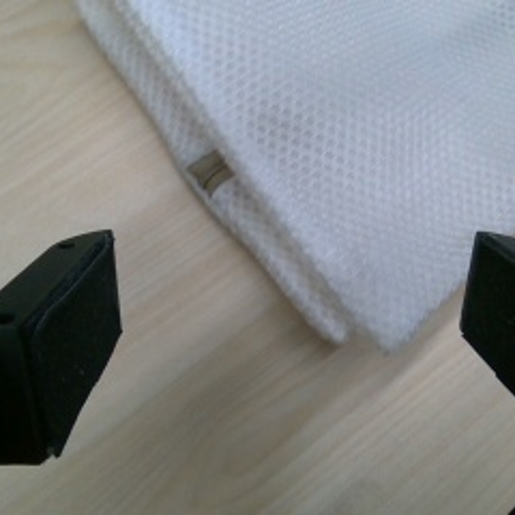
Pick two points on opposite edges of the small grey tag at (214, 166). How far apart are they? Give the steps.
Real size ~ 1.5 cm
Edge pixels: (197, 182), (224, 158)
Apparent size = sqrt((224 - 197)**2 + (182 - 158)**2) = 36 px
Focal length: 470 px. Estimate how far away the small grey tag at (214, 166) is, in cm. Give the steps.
Depth = focal length * real size / apparent size = 470 * 1.5 / 36 = 19.6 cm
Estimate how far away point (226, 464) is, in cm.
15.7
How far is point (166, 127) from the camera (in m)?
0.187
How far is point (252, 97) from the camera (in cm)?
18.7
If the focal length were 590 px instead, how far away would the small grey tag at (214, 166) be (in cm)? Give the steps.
Depth = focal length * real size / apparent size = 590 * 1.5 / 36 = 24.6 cm
